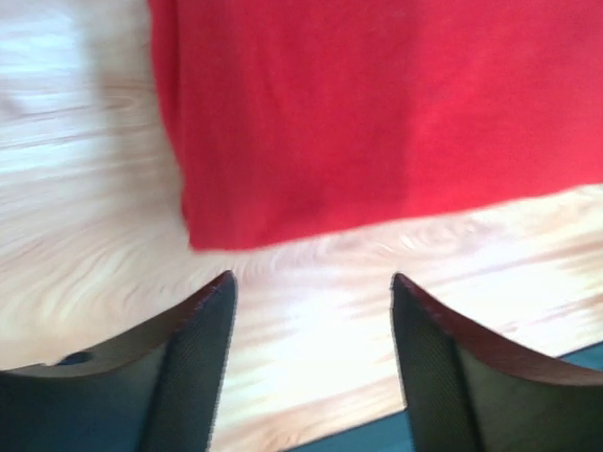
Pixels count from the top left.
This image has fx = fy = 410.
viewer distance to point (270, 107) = 0.146 m.
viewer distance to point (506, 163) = 0.188 m.
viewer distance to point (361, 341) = 0.254 m.
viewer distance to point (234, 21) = 0.128 m.
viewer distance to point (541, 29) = 0.162 m.
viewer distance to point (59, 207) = 0.156 m.
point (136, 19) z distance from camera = 0.132 m.
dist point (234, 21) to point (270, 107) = 0.030 m.
